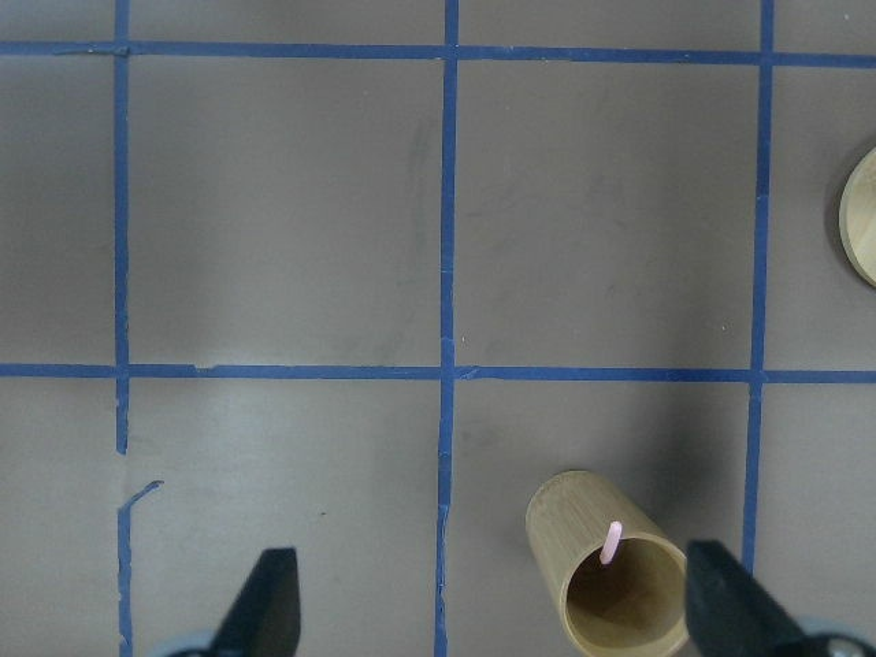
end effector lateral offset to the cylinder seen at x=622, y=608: 11.0 centimetres to the right
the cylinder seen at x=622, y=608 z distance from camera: 42.9 centimetres
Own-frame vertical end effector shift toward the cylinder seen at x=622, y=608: down
